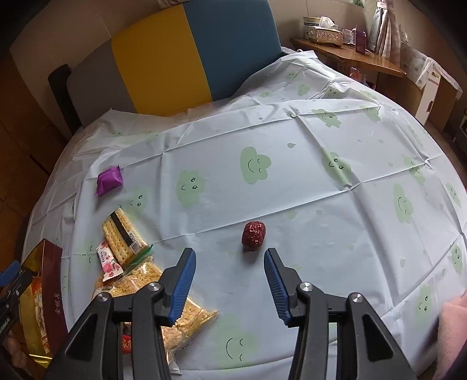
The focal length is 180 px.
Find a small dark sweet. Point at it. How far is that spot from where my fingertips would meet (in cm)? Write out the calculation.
Where the fingertips would meet: pixel (230, 253), depth: about 12.9 cm
Small dark sweet: pixel (253, 235), depth: about 18.4 cm
Forward = object depth - fingertip depth = 18.4 - 12.9 = 5.5 cm
Right of the fingertips: about 2.4 cm
Down from the fingertips: about -0.4 cm
Total distance = sqrt(forward^2 + right^2 + down^2) = sqrt(5.5^2 + 2.4^2 + (-0.4)^2) = 6.0 cm
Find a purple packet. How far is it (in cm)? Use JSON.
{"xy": [111, 178], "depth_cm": 27.7}
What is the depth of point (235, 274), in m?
0.185
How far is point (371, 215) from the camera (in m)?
0.178
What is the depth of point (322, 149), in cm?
24.4
